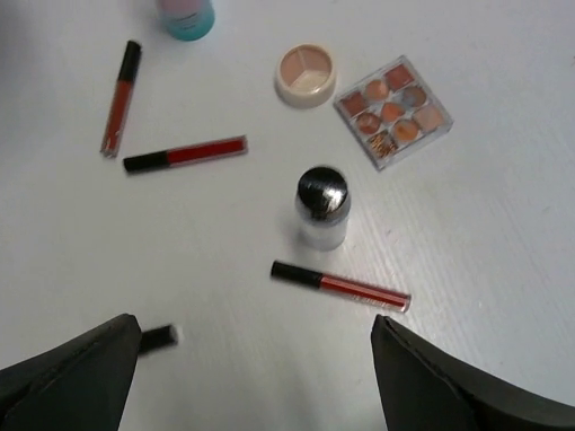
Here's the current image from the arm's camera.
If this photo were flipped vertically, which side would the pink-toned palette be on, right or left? Right
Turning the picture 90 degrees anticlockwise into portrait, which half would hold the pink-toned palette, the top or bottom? Top
